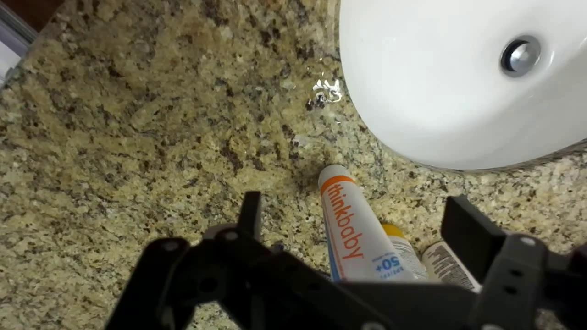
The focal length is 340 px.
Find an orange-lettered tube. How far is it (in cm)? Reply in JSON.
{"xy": [365, 259], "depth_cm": 22.1}
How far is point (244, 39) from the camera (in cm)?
29.2
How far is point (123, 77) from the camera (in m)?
0.302
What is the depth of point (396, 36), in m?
0.297
